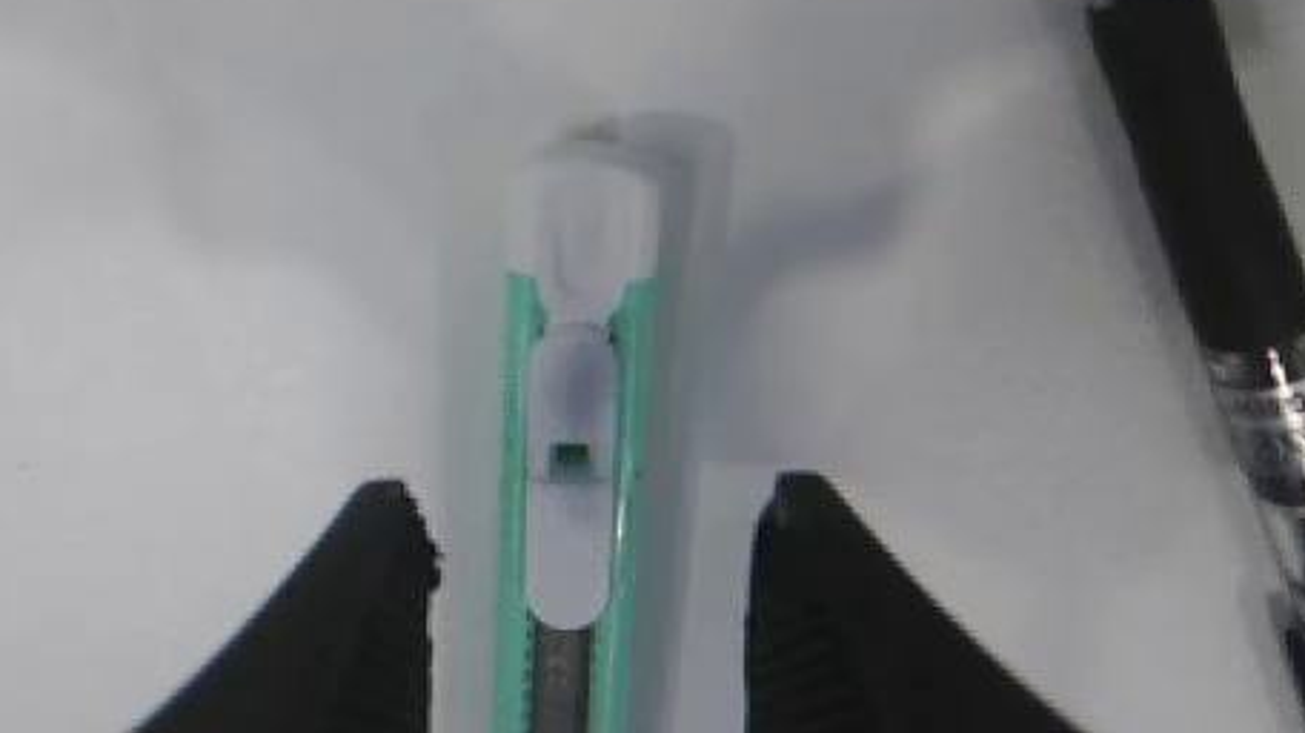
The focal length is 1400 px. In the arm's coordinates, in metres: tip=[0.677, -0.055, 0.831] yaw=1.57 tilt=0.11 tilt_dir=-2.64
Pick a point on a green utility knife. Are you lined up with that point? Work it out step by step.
Green utility knife: pixel (585, 207)
Where the gripper would land: (590, 376)
Gap right in the picture ≈ -0.001 m
Gap up in the picture ≈ 0.016 m
Picture right, in the arm's axes = (cos(yaw), sin(yaw)) = (cos(1.57), sin(1.57)) = (0.001, 1.000)
Picture up, in the arm's axes = (-sin(yaw), cos(yaw)) = (-1.000, 0.001)
Move = gap right × picture right + gap up × picture up = -0.001 × (0.001, 1.000) + 0.016 × (-1.000, 0.001) = (-0.016, -0.001) m
Goal = tip + move = (0.677, -0.055) + (-0.016, -0.001) = (0.661, -0.056) m
Length of the move = √((-0.016)² + (-0.001)²) = 0.016 m
Lined up (within 0.02 m)? 0.016 < 0.02, so yes
